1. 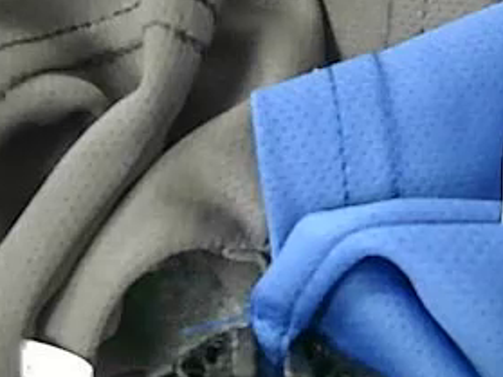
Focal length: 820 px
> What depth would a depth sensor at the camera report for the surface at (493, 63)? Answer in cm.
11.2 centimeters
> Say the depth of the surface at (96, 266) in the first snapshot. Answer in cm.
11.6 centimeters
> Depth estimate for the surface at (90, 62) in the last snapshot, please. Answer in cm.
13.3 centimeters
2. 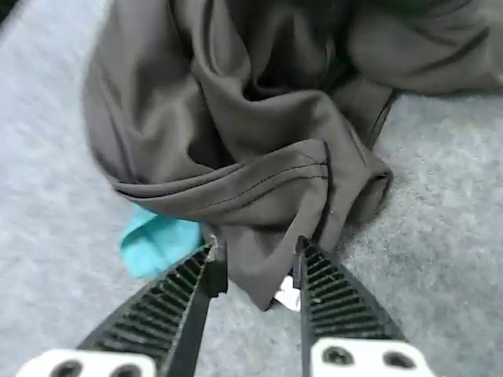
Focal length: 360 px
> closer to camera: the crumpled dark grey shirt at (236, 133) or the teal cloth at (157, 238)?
the crumpled dark grey shirt
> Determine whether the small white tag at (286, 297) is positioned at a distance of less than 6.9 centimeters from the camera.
no
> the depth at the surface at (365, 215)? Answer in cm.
18.2 centimeters
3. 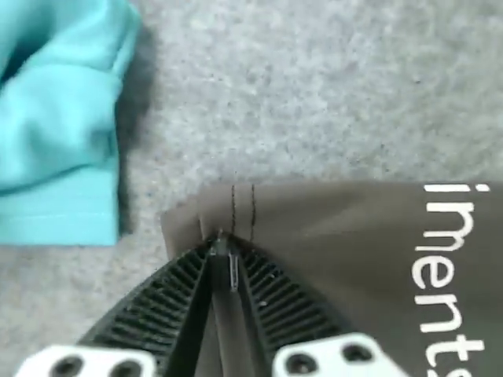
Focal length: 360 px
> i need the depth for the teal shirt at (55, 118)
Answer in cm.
10.0 centimeters
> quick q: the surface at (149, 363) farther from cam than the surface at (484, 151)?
no
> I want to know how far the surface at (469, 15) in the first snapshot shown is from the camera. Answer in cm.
11.6 centimeters
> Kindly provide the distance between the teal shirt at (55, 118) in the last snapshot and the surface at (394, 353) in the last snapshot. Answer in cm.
12.6 centimeters
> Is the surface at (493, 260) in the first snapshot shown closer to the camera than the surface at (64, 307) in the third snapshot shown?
yes
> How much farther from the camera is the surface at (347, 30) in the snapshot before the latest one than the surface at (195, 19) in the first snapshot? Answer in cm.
6.7 centimeters
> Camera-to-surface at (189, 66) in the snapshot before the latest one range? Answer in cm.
16.9 centimeters
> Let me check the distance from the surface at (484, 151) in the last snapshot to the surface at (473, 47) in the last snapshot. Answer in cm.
3.2 centimeters
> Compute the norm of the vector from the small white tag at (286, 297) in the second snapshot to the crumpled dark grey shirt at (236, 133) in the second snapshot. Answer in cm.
8.2 centimeters
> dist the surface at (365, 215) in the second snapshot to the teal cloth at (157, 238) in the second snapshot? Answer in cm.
11.4 centimeters
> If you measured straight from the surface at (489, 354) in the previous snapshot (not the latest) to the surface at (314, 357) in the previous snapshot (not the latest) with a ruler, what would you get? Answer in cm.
13.9 centimeters
